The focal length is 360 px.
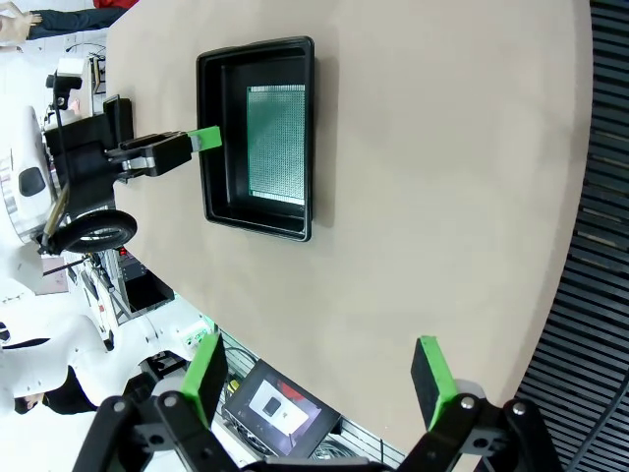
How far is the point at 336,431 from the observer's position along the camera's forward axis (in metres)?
0.675

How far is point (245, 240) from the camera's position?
0.450 m

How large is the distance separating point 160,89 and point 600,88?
587 mm

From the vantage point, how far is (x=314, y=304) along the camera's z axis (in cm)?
39.1

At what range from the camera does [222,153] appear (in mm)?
387

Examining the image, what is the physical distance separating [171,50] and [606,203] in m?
0.573

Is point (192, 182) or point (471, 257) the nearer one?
point (471, 257)

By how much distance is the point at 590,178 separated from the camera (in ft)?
0.520

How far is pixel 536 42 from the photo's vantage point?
169mm

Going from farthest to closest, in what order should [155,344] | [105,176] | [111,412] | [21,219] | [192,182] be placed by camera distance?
1. [155,344]
2. [192,182]
3. [105,176]
4. [21,219]
5. [111,412]

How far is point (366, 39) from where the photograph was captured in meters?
0.255

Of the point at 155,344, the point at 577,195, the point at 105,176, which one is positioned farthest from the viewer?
the point at 155,344

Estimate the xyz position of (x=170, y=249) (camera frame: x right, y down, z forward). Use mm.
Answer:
(-274, 7, 638)

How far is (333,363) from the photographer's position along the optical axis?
0.398 metres

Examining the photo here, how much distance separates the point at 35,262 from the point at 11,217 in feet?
0.209

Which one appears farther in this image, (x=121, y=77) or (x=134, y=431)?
(x=121, y=77)

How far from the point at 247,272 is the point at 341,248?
17.5 cm

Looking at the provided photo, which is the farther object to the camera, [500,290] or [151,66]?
[151,66]

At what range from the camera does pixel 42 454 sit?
1.627 m

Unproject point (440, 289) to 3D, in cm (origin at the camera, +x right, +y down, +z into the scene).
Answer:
(10.5, 3.6, 27.6)

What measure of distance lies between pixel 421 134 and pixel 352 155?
0.069m

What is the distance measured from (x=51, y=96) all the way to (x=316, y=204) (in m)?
3.327

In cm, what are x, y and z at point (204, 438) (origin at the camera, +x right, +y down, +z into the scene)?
(-2.7, 4.9, 7.7)
